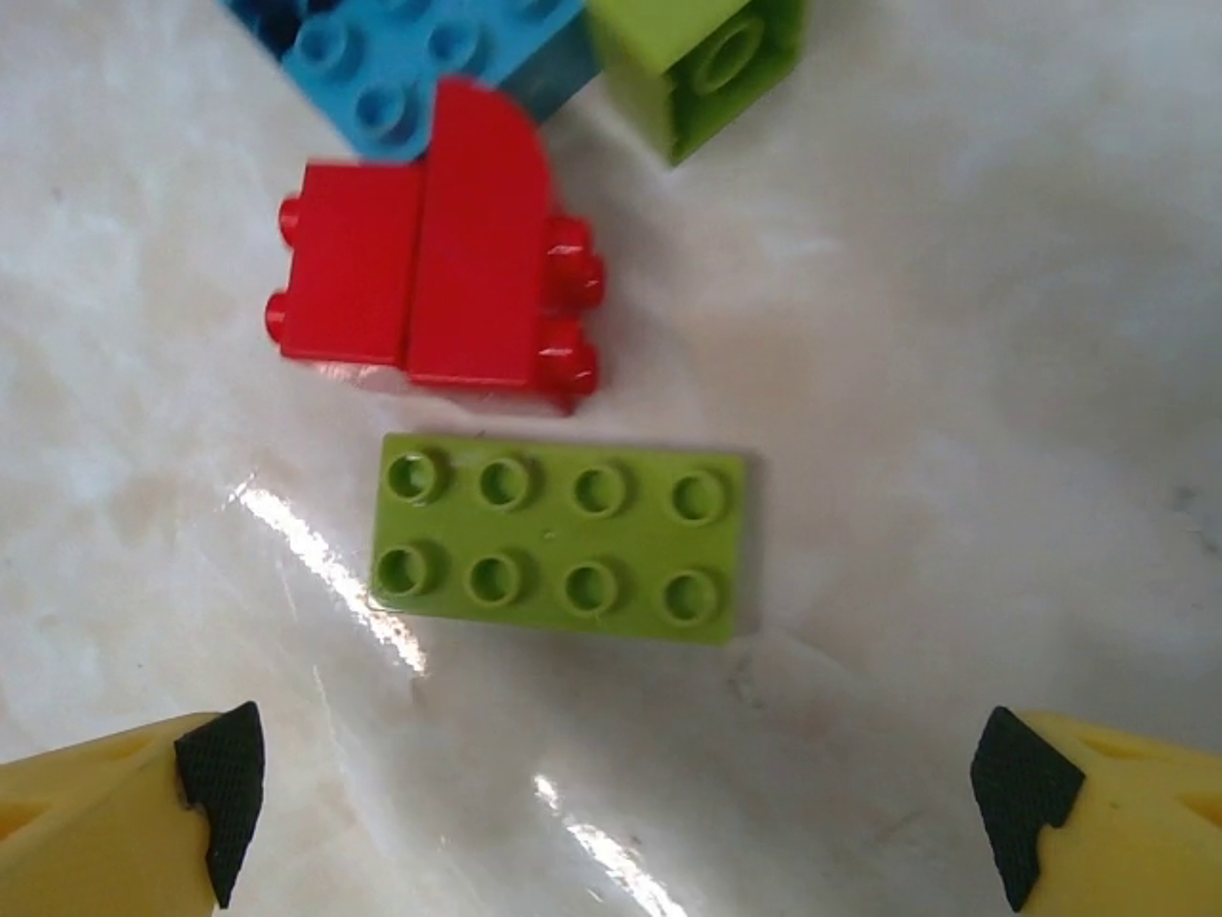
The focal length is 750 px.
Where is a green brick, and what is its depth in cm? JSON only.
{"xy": [592, 539], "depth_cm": 12.7}
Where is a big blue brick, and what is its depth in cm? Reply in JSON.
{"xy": [367, 58], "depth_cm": 12.9}
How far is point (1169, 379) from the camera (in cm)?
12.7
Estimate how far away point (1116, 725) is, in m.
0.124
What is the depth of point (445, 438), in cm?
13.1
